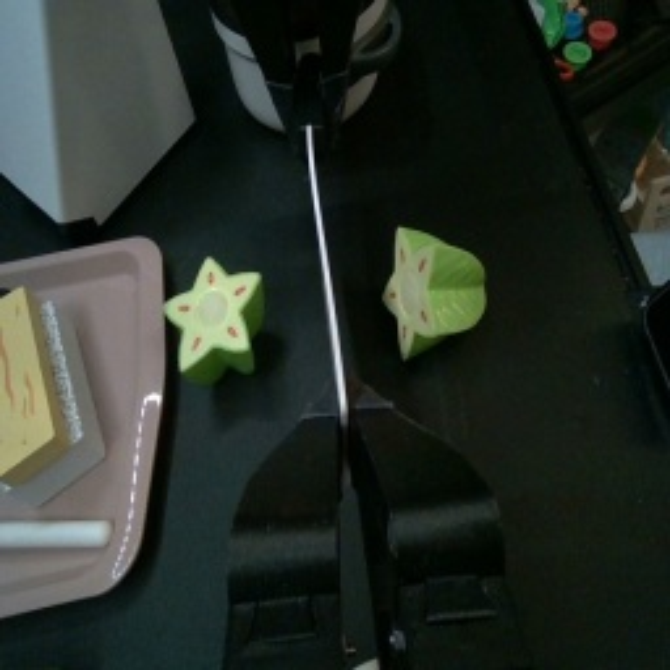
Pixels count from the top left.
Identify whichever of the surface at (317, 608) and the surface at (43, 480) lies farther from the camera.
the surface at (43, 480)
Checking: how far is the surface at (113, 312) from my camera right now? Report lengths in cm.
24.0 cm
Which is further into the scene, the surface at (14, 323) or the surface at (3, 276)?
the surface at (3, 276)
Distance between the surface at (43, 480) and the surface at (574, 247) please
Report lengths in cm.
29.6 cm
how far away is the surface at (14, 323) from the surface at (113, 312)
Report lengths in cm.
4.9 cm
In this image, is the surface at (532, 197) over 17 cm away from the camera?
yes
